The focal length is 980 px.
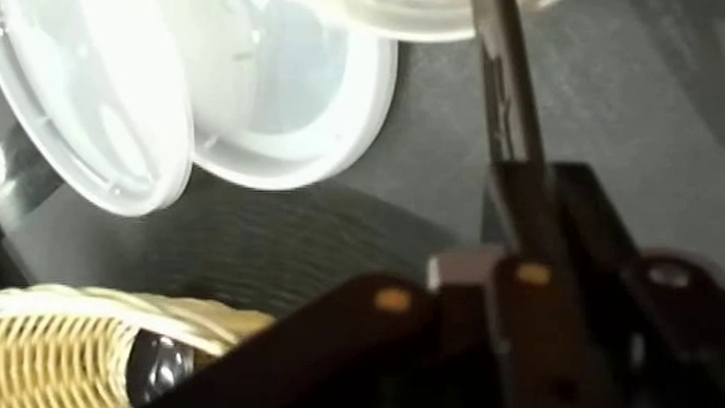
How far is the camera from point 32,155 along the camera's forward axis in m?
0.403

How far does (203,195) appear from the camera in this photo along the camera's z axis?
1.151ft

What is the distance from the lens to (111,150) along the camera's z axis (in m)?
0.353

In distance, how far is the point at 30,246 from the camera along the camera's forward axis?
0.443m

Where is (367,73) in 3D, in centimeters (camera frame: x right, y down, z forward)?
(0.1, -3.6, 26.9)

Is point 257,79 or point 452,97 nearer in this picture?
point 452,97

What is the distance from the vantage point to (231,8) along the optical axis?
295 millimetres

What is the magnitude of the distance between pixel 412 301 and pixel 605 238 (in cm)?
3.7

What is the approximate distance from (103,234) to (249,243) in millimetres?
86

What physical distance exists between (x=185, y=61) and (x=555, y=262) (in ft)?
0.645

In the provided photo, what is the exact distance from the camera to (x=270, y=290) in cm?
35.3

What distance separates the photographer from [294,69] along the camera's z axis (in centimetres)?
29.3

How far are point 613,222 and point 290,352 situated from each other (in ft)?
0.197

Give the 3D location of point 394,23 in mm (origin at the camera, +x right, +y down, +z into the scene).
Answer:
(7, -39, 211)

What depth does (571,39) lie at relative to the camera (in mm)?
234

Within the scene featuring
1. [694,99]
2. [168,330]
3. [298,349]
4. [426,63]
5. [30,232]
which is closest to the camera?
[298,349]

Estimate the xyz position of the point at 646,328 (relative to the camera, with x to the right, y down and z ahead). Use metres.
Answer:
(0.035, 0.015, 0.123)

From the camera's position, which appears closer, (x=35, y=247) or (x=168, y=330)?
(x=168, y=330)

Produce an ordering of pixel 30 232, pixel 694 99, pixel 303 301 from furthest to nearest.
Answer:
1. pixel 30 232
2. pixel 303 301
3. pixel 694 99

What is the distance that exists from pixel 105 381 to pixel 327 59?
21.8 cm

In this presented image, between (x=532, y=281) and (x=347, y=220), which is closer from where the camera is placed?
(x=532, y=281)

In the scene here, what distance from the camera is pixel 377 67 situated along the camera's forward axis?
26.5 cm

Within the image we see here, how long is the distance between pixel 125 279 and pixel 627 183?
23.4 centimetres
